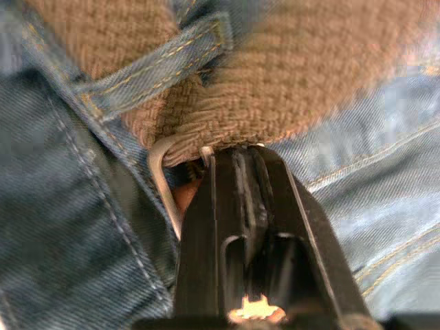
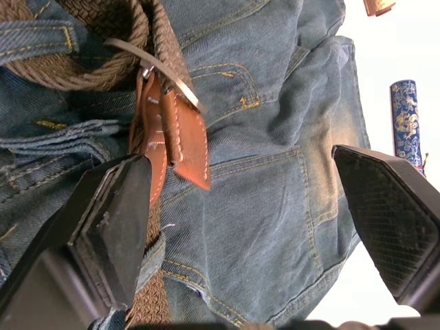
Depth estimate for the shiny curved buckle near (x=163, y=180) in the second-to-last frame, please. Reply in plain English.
Estimated at 3.6 inches.
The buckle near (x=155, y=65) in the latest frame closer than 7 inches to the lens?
Yep
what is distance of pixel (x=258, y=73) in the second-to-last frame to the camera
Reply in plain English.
Close to 2.8 inches.
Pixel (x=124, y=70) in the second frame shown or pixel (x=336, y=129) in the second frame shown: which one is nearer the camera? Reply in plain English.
It's pixel (x=124, y=70) in the second frame shown.
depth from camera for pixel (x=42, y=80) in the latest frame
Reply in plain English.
Looks like 4.0 inches.
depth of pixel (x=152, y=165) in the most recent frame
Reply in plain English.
The depth is 4.2 inches.
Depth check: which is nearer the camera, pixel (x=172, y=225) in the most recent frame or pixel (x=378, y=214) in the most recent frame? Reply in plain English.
Pixel (x=378, y=214) in the most recent frame is in front.
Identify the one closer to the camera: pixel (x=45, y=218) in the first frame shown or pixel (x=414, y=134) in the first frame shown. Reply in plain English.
Pretty sure it's pixel (x=45, y=218) in the first frame shown.
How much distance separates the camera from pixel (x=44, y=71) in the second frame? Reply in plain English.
Close to 4.1 inches.
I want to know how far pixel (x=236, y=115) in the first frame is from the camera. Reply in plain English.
Maybe 3.1 inches.
